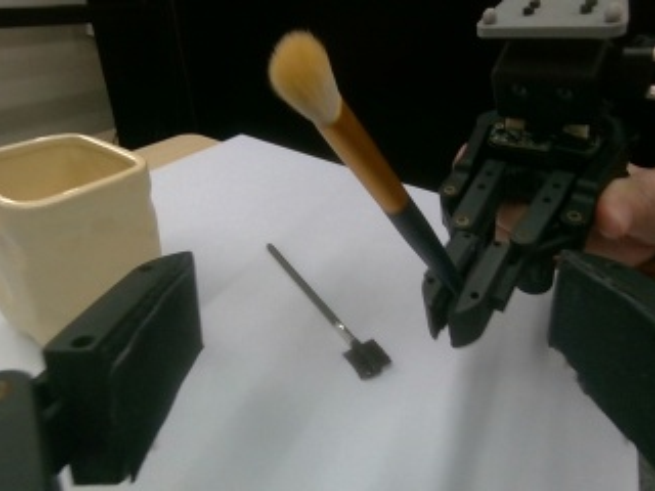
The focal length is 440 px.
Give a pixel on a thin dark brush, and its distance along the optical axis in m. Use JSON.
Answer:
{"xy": [328, 311], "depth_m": 0.327}

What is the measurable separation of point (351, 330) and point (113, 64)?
1.21 m

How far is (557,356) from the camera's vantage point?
313 mm

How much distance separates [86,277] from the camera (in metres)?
0.25

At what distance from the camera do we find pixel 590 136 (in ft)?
0.63

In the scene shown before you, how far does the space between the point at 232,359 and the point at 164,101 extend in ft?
3.96

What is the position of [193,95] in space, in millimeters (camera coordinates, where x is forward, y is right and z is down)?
(1313, -398, -447)

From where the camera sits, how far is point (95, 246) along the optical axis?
24.5 centimetres

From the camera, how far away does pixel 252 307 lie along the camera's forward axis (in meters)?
0.33

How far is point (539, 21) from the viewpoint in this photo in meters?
0.18

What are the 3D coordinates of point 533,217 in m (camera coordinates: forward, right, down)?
(0.177, 0.083, -0.011)

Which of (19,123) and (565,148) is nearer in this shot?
(565,148)

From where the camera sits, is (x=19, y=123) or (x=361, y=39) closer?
(x=361, y=39)

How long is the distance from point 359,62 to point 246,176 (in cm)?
58.0

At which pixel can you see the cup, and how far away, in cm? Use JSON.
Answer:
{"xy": [52, 232], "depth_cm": 22.3}

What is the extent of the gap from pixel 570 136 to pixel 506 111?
0.100 feet

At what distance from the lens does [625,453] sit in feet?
0.83

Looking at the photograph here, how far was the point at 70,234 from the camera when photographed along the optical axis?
0.758ft

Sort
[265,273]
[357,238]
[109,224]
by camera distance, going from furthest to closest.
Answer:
[357,238], [265,273], [109,224]
